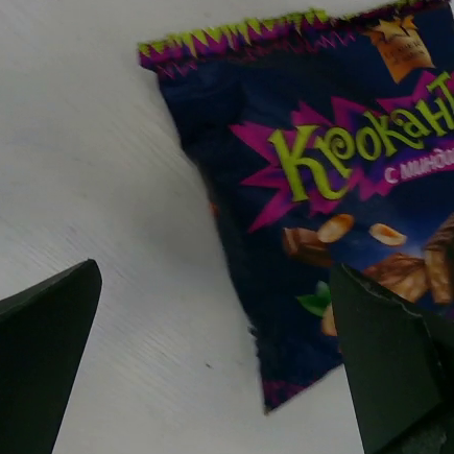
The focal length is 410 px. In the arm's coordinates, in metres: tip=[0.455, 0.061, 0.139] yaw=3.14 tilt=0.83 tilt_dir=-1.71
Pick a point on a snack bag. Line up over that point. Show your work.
Snack bag: pixel (325, 129)
Spot straight below the gripper: (193, 238)
Gap right in the picture ≈ 0.062 m
Gap up in the picture ≈ 0.062 m
Picture right, in the arm's axes = (cos(yaw), sin(yaw)) = (cos(3.14), sin(3.14)) = (-1.000, 0.002)
Picture up, in the arm's axes = (-sin(yaw), cos(yaw)) = (-0.002, -1.000)
Move = gap right * picture right + gap up * picture up = 0.062 * (-1.000, 0.002) + 0.062 * (-0.002, -1.000) = (-0.062, -0.062) m
Goal = tip + move = (0.455, 0.061) + (-0.062, -0.062) = (0.393, -0.001) m
Distance to move = sqrt((-0.062)^2 + (-0.062)^2) = 0.088 m
Lined up before moving (within 0.02 m)? 0.088 >= 0.02, so no
